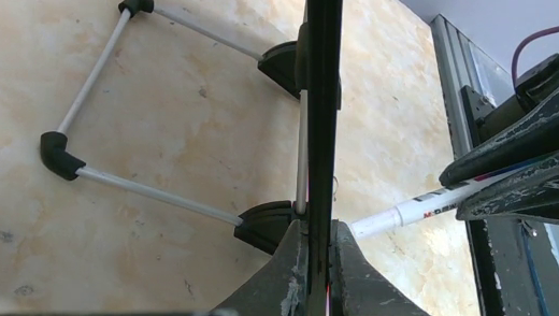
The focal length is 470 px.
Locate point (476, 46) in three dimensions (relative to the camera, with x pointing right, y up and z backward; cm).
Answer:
(34.8, 19.6, -79.6)

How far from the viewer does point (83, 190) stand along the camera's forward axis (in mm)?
227

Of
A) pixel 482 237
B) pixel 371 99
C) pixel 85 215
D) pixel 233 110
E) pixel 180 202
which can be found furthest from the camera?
pixel 371 99

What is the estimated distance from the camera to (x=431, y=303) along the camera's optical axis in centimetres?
32.2

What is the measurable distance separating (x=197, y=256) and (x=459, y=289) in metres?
0.22

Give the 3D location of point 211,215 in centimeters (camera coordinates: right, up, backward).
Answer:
(-3.7, -3.2, -26.0)

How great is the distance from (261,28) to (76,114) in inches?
8.08

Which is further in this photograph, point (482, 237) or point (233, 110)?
point (482, 237)

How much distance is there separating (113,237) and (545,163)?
0.19m

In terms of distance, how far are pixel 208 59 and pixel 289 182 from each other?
10.9 centimetres

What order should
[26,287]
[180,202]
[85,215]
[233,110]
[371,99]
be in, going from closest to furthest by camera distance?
[26,287] → [85,215] → [180,202] → [233,110] → [371,99]

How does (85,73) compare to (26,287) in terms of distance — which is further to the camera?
(85,73)

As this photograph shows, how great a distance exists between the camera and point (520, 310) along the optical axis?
37.3cm

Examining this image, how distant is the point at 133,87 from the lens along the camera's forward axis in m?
0.28

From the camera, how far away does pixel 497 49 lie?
79.6 cm

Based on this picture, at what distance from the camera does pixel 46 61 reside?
261 mm

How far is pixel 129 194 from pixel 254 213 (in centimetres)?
6.7

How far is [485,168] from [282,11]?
1.039 feet

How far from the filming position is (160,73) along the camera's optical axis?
30.5 cm

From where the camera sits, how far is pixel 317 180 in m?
0.10

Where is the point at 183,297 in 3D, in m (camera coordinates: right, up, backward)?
(-0.045, -0.066, -0.223)

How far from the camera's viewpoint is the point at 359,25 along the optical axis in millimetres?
549

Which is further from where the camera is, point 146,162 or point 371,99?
point 371,99
